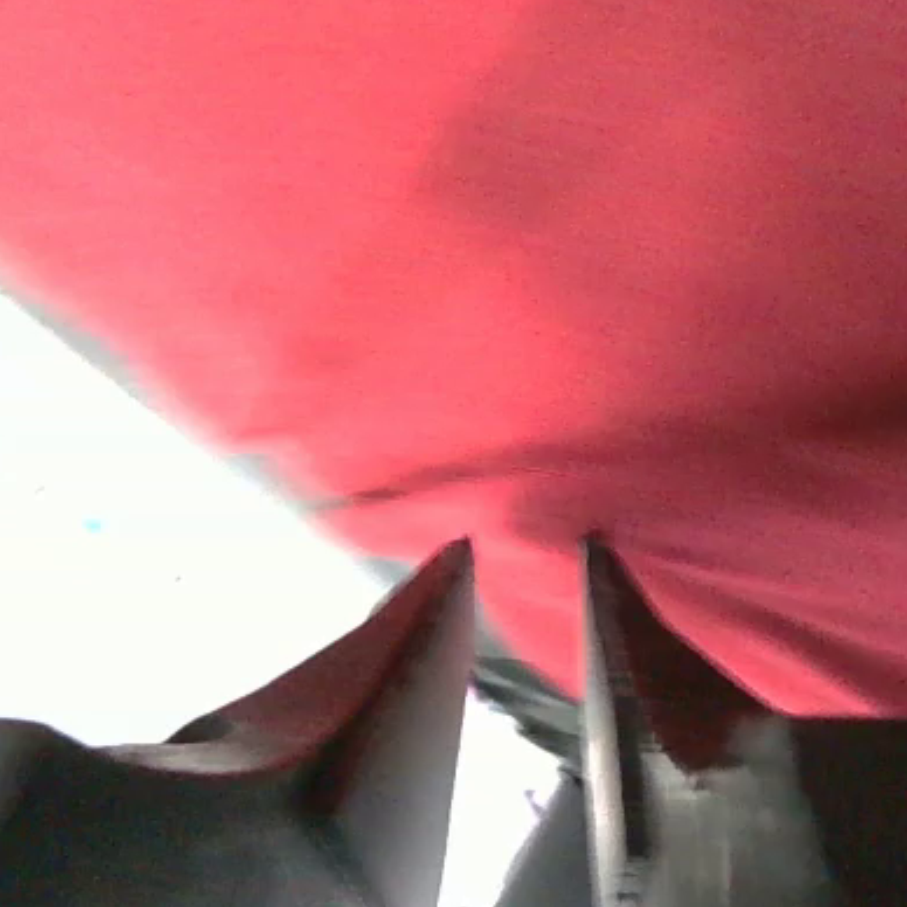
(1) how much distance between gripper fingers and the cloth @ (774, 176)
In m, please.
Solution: 0.089
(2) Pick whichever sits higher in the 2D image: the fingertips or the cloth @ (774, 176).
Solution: the cloth @ (774, 176)
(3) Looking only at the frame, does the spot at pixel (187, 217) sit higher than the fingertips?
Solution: yes
